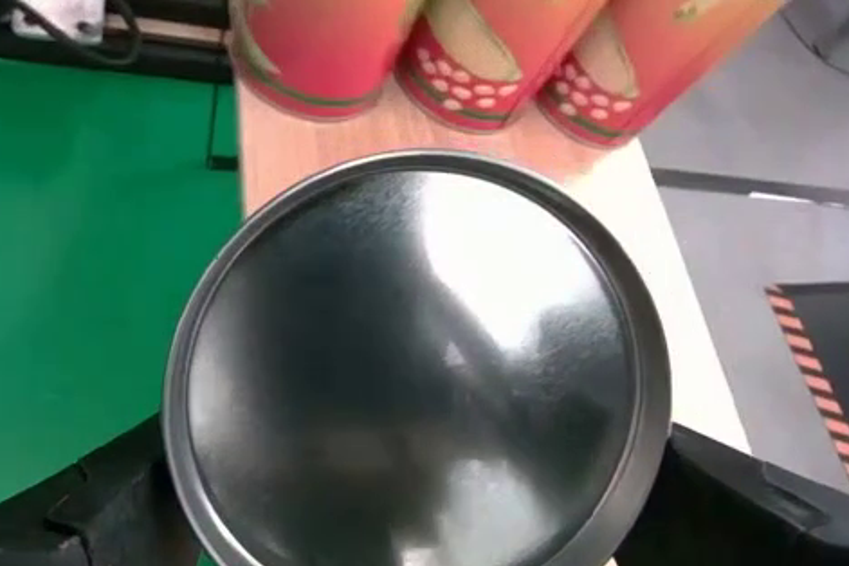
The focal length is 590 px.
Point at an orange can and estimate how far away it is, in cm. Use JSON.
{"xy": [312, 45], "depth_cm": 20.3}
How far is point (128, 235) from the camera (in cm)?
35.0
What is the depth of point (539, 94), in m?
0.272
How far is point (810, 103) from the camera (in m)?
2.292
